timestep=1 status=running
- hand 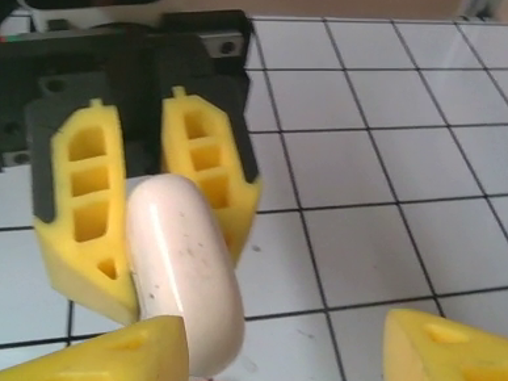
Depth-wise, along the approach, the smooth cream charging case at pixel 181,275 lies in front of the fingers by 2.6 cm.
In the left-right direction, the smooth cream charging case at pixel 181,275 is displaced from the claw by 2.3 cm left.
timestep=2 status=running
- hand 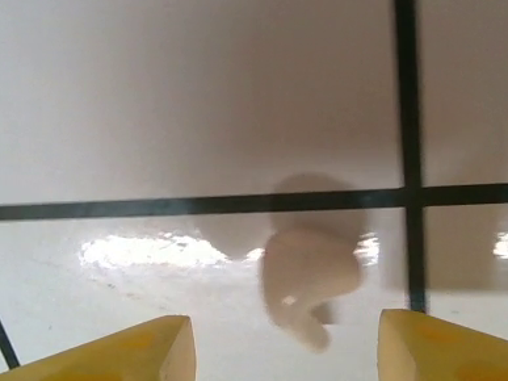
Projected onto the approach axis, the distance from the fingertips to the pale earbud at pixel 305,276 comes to 1.3 cm.
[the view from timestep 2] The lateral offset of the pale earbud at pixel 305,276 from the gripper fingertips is 0.4 cm right.
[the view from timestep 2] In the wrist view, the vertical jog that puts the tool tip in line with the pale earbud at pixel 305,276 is 0.3 cm up.
